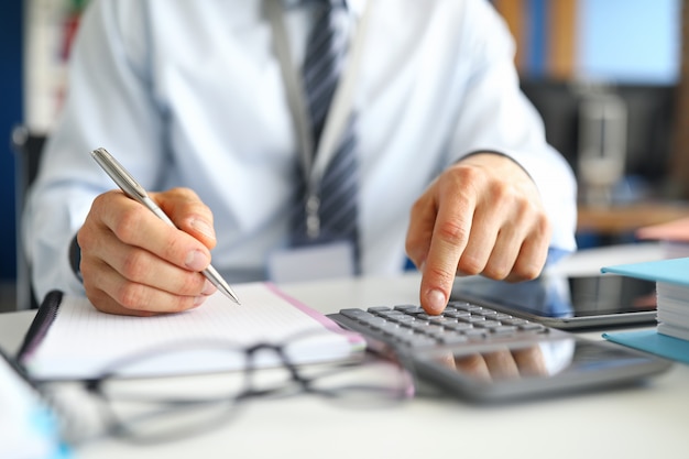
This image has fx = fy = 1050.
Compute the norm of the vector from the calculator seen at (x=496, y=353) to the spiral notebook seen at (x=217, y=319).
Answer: 15.2 centimetres
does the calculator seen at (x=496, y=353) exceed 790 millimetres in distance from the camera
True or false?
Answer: False
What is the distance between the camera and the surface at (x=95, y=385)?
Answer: 45.6 centimetres
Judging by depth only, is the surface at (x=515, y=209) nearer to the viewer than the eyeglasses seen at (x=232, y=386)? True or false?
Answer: False
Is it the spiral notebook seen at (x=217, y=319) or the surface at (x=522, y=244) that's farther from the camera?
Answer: The surface at (x=522, y=244)
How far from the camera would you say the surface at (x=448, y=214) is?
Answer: 59.1 centimetres
